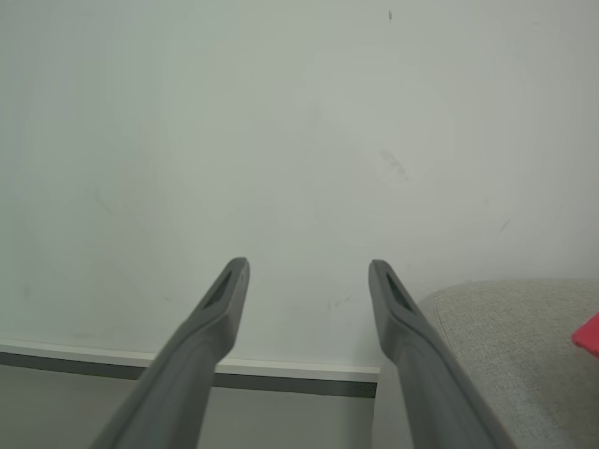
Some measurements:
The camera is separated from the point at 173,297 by 514 mm.
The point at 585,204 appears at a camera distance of 383 mm.
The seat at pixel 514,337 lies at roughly 219 mm from the camera.
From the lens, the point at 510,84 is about 348 mm away.
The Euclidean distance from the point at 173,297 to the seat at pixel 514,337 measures 482 mm.
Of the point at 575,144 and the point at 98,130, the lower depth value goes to the point at 575,144.
